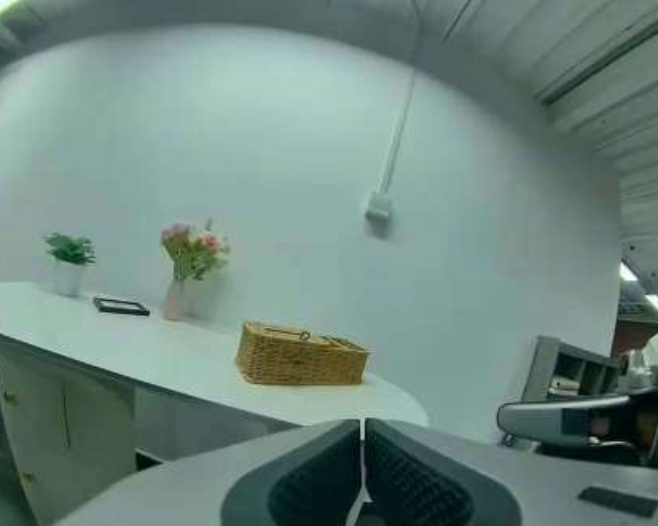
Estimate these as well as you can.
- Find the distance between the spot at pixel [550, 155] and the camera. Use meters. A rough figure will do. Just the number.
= 1.14
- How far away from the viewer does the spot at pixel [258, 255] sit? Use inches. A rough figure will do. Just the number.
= 36
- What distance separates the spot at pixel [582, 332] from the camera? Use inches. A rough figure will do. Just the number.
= 39
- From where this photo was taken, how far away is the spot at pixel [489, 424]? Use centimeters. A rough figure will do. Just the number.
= 88
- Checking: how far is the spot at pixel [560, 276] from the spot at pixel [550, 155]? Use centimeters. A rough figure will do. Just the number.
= 80
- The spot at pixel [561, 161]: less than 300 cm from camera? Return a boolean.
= true
